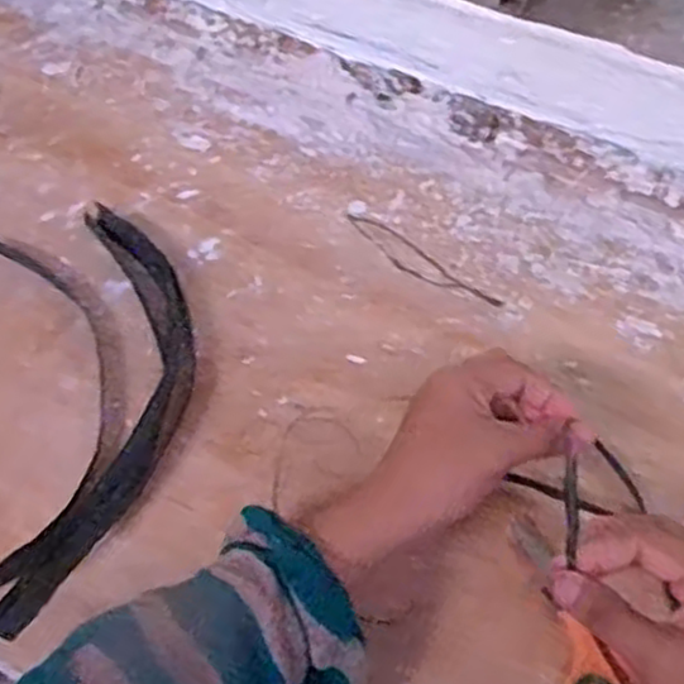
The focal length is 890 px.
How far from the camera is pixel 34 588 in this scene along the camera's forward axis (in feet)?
1.520

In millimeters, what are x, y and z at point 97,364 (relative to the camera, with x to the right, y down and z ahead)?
(-152, 14, 550)

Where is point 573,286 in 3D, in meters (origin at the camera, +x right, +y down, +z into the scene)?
(0.157, -0.038, 0.604)

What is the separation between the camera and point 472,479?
447 millimetres

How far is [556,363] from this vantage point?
1.851ft

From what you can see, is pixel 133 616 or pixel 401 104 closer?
pixel 133 616

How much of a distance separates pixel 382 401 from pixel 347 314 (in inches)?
2.85

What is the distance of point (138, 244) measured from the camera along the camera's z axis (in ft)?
2.016

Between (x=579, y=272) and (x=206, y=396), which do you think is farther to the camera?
(x=579, y=272)

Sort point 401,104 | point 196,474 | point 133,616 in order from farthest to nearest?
point 401,104
point 196,474
point 133,616

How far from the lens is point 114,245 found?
61.1 cm

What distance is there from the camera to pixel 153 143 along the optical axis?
2.220 feet

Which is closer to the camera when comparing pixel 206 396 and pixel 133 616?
pixel 133 616

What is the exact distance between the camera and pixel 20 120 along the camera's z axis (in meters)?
0.691

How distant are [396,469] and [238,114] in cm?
36.4

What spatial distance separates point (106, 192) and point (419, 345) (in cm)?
25.8

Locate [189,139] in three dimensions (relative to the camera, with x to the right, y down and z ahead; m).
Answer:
(-0.119, -0.157, 0.682)

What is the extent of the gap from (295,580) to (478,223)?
0.320m

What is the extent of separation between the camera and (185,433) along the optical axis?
520mm

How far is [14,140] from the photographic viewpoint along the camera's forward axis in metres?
0.678

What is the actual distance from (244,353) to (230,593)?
7.19 inches

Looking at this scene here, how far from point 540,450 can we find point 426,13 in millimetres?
399

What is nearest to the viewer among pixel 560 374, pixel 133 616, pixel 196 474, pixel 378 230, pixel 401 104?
pixel 133 616
